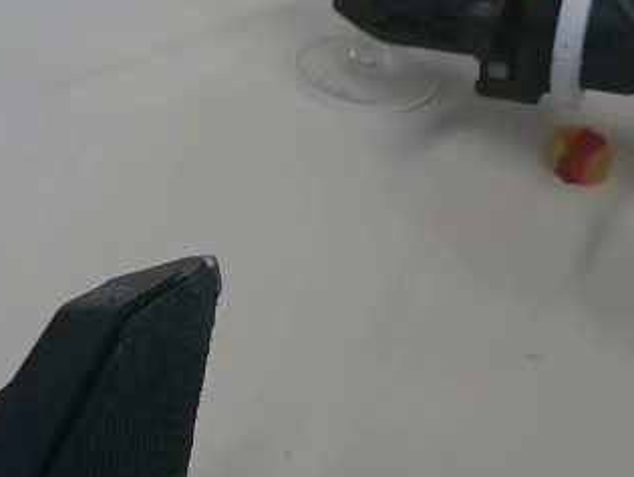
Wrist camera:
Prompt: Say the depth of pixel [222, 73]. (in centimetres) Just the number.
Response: 37.9

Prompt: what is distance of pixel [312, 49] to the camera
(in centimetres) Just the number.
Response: 40.0

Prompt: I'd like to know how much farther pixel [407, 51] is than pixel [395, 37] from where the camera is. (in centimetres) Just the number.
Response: 6.3

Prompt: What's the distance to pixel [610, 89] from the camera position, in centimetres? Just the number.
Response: 31.5

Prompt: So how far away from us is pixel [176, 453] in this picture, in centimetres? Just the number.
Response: 9.0

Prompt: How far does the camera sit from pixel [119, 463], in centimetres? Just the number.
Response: 7.5

